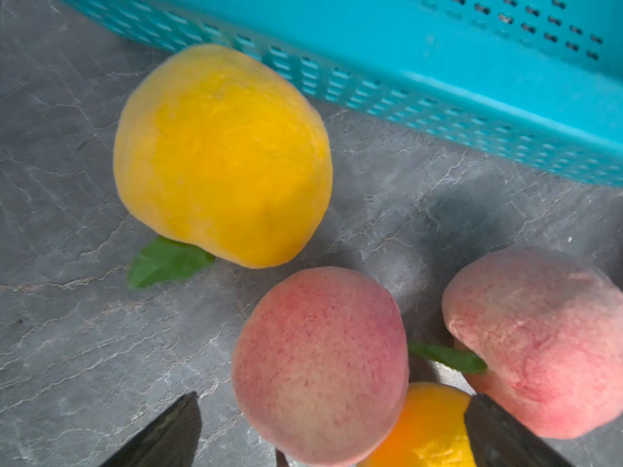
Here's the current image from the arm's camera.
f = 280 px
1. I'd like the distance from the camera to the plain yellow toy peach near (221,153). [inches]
3.2 in
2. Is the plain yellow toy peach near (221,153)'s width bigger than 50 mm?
Yes
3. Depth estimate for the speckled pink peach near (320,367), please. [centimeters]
8.8 cm
